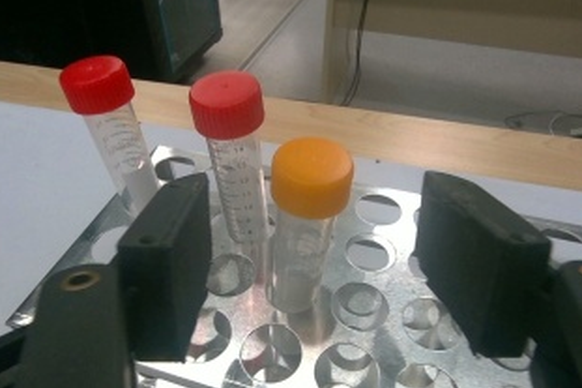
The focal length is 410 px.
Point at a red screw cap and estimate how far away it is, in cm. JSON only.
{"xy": [94, 79], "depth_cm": 12.4}
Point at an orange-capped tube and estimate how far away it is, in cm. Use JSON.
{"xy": [311, 162], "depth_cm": 10.1}
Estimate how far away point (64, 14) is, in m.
1.204
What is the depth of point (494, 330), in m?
0.077
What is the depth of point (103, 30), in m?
1.286
